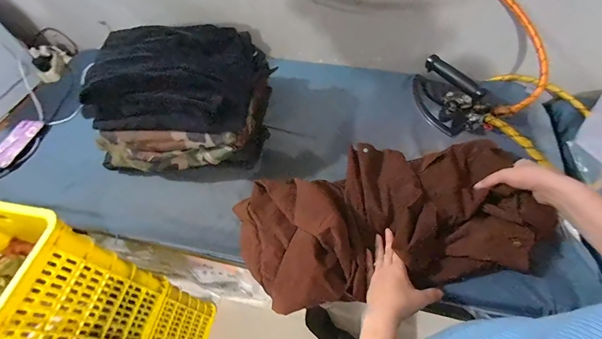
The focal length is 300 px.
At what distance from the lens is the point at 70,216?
0.71m

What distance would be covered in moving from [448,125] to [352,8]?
0.37 meters

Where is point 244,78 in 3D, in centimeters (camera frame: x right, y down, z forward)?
(-12.6, -20.1, 66.6)

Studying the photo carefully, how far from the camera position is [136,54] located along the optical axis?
57.7cm

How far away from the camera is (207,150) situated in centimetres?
62.9

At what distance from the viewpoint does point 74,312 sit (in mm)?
618

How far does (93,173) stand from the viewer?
2.388 ft

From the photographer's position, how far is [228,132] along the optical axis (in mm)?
610

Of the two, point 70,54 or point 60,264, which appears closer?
point 60,264

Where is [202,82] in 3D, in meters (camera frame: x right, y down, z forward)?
(-0.190, -0.169, 0.584)

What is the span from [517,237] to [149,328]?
0.95m

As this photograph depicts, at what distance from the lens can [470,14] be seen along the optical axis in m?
0.69

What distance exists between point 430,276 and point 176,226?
515mm

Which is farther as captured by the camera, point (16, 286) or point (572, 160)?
point (572, 160)

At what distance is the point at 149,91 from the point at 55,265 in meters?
0.37

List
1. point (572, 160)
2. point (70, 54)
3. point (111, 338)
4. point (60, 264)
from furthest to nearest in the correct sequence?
point (70, 54), point (111, 338), point (572, 160), point (60, 264)

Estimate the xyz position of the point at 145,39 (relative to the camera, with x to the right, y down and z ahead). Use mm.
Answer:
(-306, -256, 592)

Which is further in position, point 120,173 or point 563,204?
point 120,173

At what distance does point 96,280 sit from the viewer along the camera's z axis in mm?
662

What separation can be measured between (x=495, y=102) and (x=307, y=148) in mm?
528

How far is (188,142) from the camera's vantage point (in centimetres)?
62.0

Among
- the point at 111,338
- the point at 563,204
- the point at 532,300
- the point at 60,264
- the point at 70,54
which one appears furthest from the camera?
the point at 70,54

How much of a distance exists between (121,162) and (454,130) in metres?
0.78
